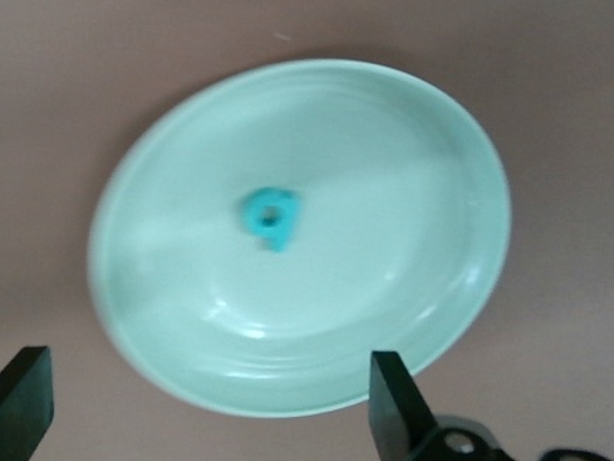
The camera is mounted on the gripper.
Centering the tool tip on the green plate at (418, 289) calls for a sideways translation of 102 mm right.
